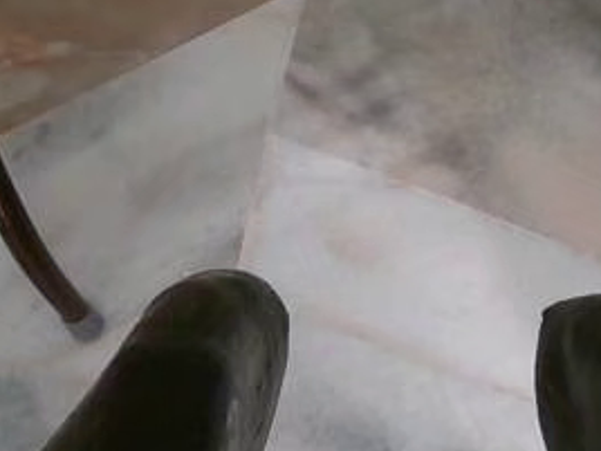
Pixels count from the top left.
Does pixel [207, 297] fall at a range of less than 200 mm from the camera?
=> Yes.
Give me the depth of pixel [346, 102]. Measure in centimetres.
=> 72.1 cm.
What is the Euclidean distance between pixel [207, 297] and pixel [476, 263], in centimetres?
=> 60.8 cm.
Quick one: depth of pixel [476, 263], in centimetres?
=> 68.0 cm.
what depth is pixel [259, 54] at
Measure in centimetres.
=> 73.8 cm.
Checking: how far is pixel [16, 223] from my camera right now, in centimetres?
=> 57.9 cm.
